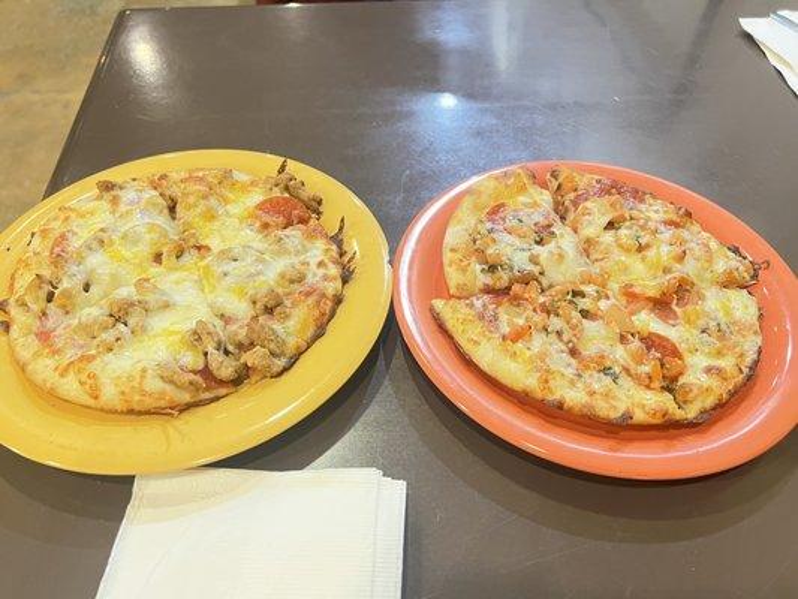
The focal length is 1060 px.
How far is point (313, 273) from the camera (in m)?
0.607
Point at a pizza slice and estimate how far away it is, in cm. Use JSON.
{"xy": [641, 234], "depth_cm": 61.7}
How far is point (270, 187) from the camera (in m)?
0.659
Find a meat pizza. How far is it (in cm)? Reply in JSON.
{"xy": [599, 300], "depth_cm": 58.6}
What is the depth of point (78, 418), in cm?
55.3
